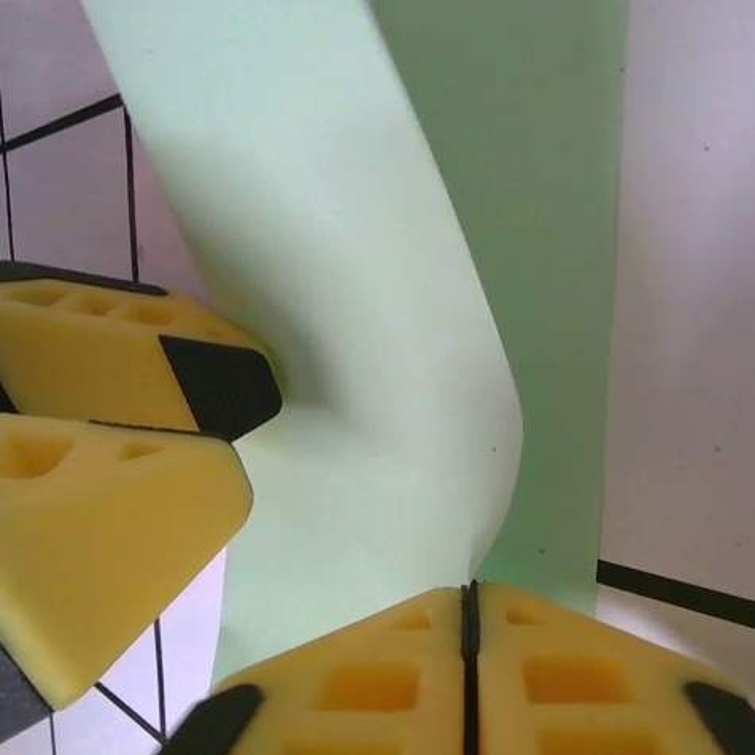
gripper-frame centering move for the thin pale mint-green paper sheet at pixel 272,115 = Left by 40 millimetres and up by 65 millimetres.
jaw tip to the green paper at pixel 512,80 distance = 85 millimetres.
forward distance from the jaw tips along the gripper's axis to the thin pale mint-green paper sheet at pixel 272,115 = 71 millimetres.
